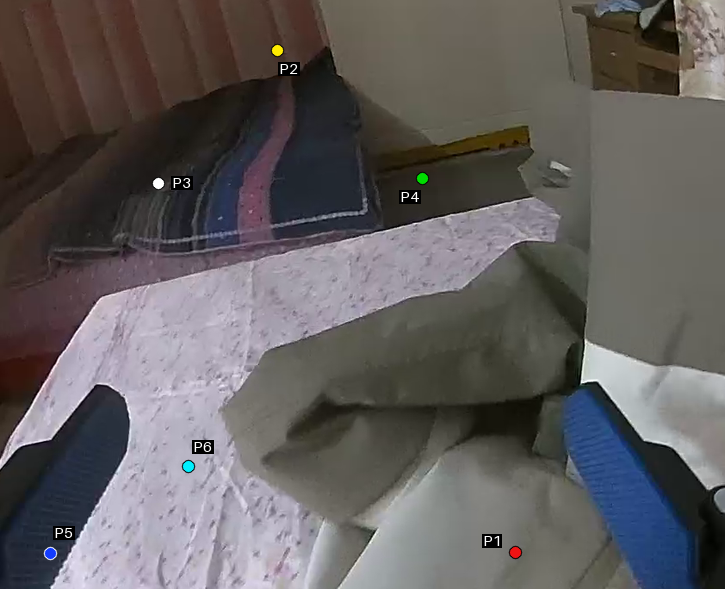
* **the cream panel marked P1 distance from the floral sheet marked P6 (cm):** 22
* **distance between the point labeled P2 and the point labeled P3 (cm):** 175
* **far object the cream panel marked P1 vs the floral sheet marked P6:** floral sheet
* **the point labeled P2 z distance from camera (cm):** 289
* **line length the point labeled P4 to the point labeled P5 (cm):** 257
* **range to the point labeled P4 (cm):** 254
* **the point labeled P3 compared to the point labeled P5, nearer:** point labeled P5
